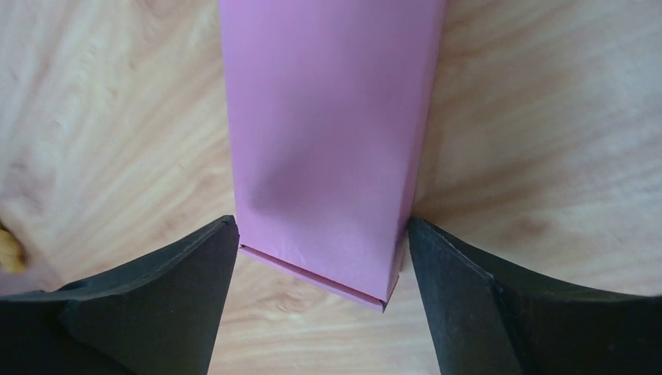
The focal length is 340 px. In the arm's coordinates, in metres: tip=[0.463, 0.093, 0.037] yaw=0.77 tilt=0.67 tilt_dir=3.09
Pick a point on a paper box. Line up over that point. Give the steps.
Paper box: at (328, 117)
Where the gripper would land: (314, 225)
Gap right in the picture ~ 0.007 m
Gap up in the picture ~ 0.049 m
Picture right, in the arm's axes = (cos(yaw), sin(yaw)) = (cos(0.77), sin(0.77)) = (0.718, 0.696)
Picture up, in the arm's axes = (-sin(yaw), cos(yaw)) = (-0.696, 0.718)
Move = gap right * picture right + gap up * picture up = 0.007 * (0.718, 0.696) + 0.049 * (-0.696, 0.718) = (-0.029, 0.040) m
New position = tip + move = (0.463, 0.093) + (-0.029, 0.040) = (0.434, 0.133) m
Length of the move = sqrt((-0.029)**2 + 0.040**2) = 0.049 m
Already lined up (within 0.02 m)? 0.049 >= 0.02, so no
